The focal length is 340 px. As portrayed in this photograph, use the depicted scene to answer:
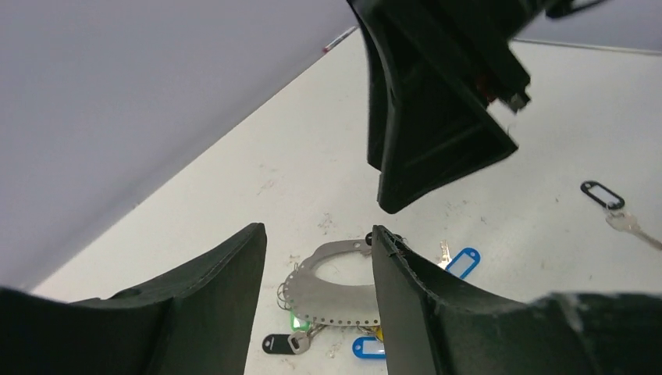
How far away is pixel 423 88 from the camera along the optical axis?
154mm

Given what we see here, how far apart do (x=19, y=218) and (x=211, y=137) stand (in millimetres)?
354

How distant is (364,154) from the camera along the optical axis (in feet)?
1.82

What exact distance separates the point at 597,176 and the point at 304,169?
40.6 cm

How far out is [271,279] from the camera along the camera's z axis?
0.45 m

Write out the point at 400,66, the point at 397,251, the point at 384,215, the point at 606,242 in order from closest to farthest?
1. the point at 397,251
2. the point at 400,66
3. the point at 606,242
4. the point at 384,215

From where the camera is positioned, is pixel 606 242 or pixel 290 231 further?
pixel 290 231

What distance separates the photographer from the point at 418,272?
9.1cm

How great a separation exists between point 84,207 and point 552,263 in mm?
735

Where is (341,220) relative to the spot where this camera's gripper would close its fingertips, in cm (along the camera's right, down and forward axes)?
(2.3, 2.4, 33.0)

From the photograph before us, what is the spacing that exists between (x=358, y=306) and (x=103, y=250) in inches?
18.35

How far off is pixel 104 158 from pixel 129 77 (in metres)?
0.15

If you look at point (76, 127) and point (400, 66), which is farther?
point (76, 127)

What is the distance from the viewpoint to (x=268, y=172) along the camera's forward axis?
0.59 metres

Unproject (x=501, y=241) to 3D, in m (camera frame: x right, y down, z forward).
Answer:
(0.202, 0.057, 0.393)

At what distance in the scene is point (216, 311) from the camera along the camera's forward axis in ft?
0.29

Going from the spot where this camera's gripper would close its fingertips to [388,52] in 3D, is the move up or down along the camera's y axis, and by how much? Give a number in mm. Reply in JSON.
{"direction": "up", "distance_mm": 74}

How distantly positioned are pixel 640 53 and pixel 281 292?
666 mm

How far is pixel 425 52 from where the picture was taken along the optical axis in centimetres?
13.5

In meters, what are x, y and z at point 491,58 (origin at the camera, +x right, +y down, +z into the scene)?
(0.070, -0.058, 0.145)

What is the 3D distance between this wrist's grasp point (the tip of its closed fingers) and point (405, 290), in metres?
0.07

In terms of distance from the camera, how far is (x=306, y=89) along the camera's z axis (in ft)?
2.44

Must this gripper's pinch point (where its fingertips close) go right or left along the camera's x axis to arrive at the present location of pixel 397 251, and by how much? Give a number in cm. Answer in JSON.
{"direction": "right", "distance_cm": 2.7}

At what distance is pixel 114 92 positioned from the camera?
0.57m

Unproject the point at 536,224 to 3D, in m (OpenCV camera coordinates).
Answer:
(0.244, 0.038, 0.394)

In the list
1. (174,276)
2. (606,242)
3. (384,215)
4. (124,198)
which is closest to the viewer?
(174,276)

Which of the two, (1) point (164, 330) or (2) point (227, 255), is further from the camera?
(2) point (227, 255)
